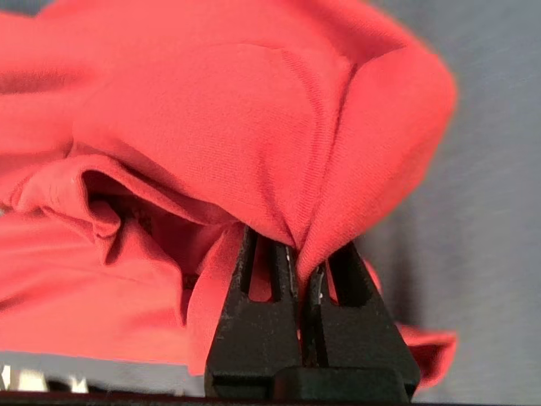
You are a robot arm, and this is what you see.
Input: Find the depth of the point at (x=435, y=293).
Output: I'd say 18.2 centimeters.
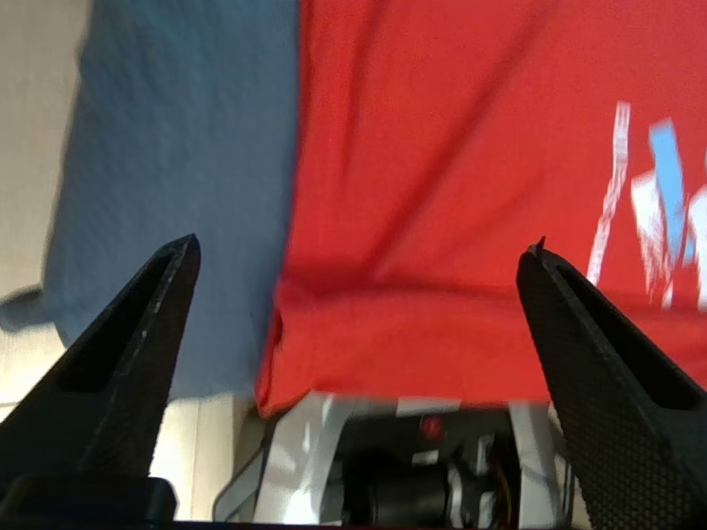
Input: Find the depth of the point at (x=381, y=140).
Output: I'd say 25.9 centimeters.
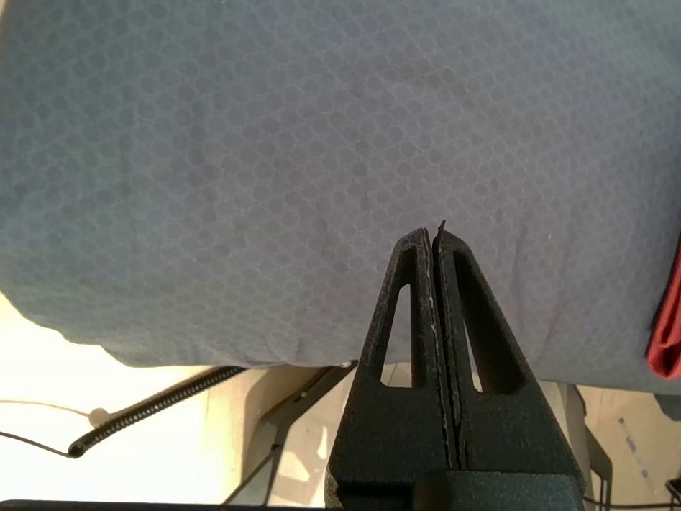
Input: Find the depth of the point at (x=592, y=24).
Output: I'd say 22.2 centimeters.
